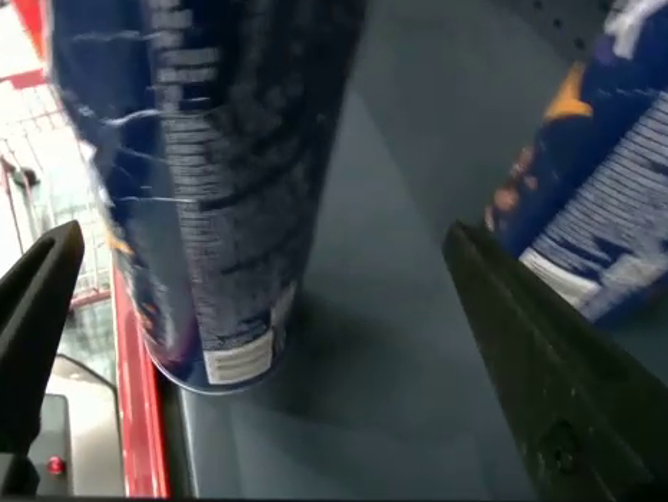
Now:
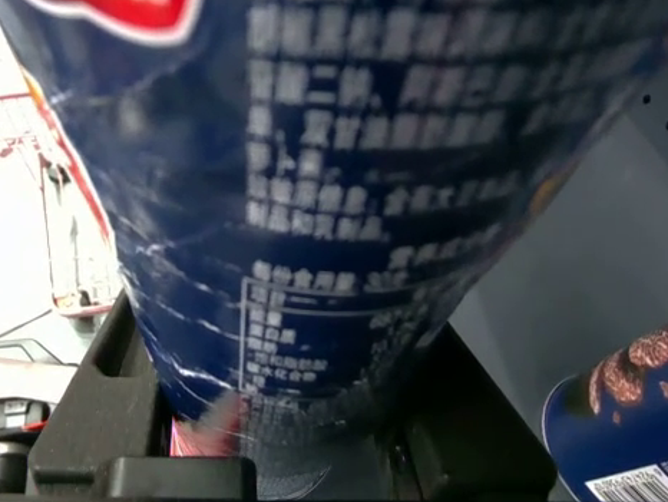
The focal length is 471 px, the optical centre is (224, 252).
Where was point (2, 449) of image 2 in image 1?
out of view
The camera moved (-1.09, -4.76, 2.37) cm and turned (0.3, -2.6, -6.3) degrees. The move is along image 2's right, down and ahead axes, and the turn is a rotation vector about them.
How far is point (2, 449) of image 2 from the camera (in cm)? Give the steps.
Match in image 1: out of view, so can't triangulate
Depth ≈ 90.5 cm
